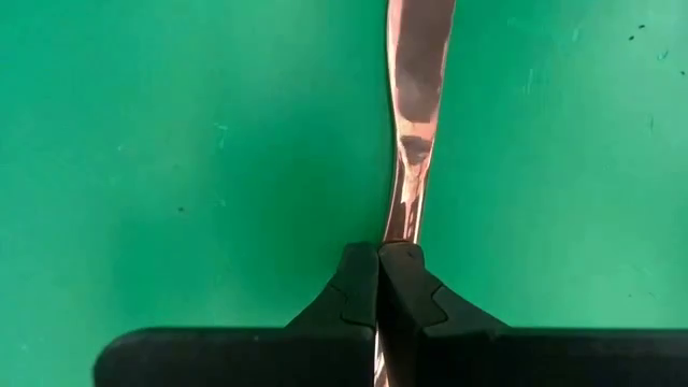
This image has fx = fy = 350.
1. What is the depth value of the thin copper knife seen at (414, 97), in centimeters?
~9.5 centimeters
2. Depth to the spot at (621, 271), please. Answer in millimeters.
~113 millimeters
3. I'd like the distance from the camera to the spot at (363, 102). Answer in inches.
~3.6 inches
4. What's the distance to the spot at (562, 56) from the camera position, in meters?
~0.100 meters
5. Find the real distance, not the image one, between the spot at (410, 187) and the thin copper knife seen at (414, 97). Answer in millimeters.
~25 millimeters
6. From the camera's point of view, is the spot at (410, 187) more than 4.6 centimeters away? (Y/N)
Y
